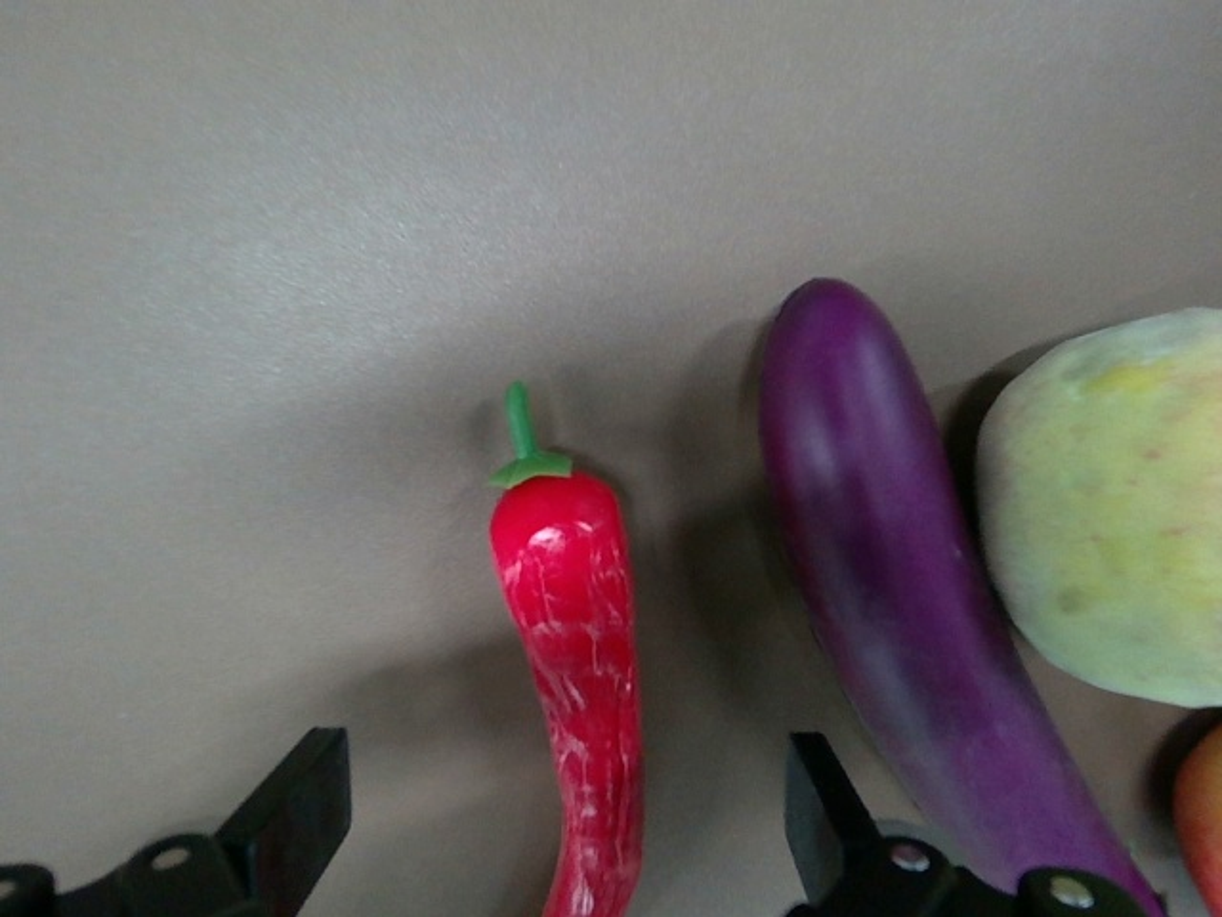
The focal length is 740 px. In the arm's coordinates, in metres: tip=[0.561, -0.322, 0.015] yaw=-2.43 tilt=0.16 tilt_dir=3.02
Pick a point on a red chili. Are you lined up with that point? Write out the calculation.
Red chili: at (569, 661)
Going straight down, the gripper lands at: (570, 743)
Error right in the image ≈ 0.001 m
Error up in the image ≈ 0.021 m
Image right, in the arm's axes = (cos(yaw), sin(yaw)) = (cos(-2.43), sin(-2.43)) = (-0.757, -0.653)
Image up, in the arm's axes = (-sin(yaw), cos(yaw)) = (0.653, -0.757)
Move = error right · image right + error up · image up = 0.001 · (-0.757, -0.653) + 0.021 · (0.653, -0.757) = (0.013, -0.017) m
New position = tip + move = (0.561, -0.322) + (0.013, -0.017) = (0.574, -0.339) m
Length of the move = √(0.013² + (-0.017)²) = 0.021 m
Lined up (within 0.02 m)? 0.021 ≥ 0.02, so no
